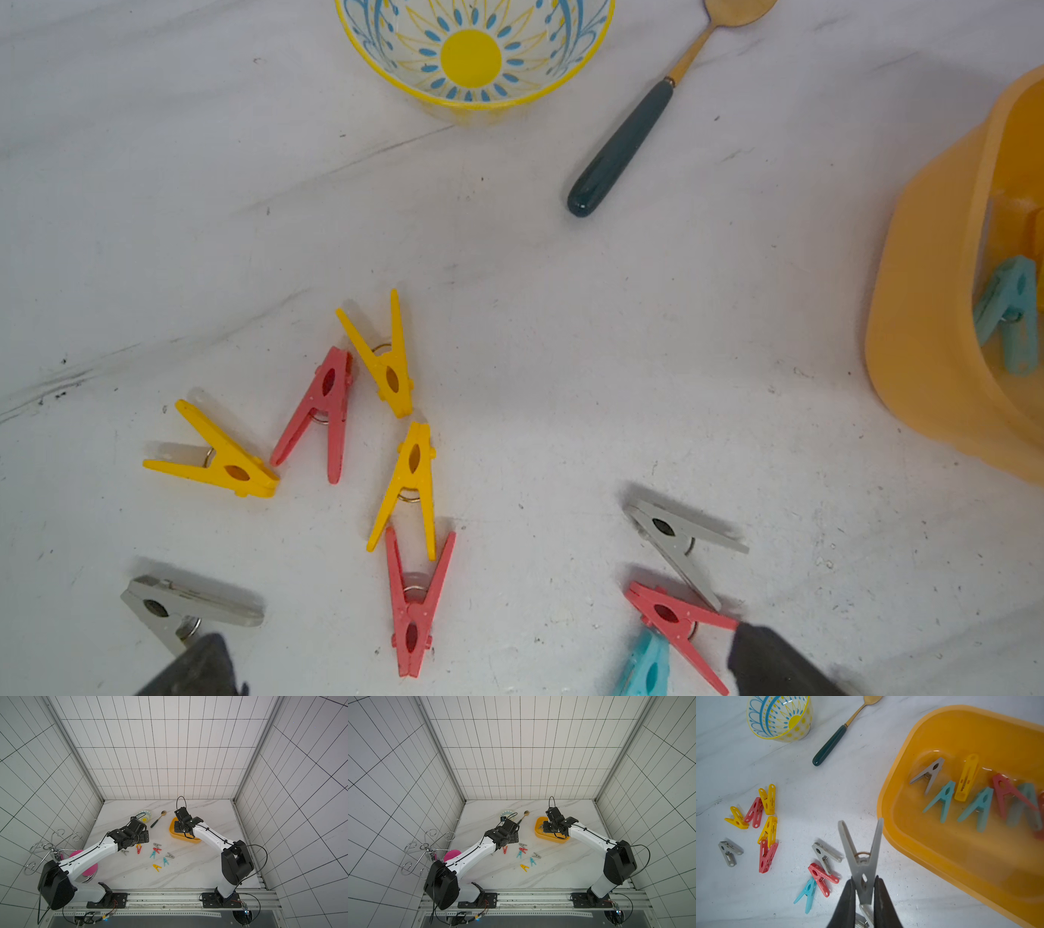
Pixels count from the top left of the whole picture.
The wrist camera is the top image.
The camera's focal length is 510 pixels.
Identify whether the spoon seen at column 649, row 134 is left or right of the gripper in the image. right
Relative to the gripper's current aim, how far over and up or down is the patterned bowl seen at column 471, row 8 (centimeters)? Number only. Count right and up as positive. 0.3, 12.1
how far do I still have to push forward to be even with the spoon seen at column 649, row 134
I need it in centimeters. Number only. 22.6
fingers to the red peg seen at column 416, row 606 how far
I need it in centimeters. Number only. 12.6
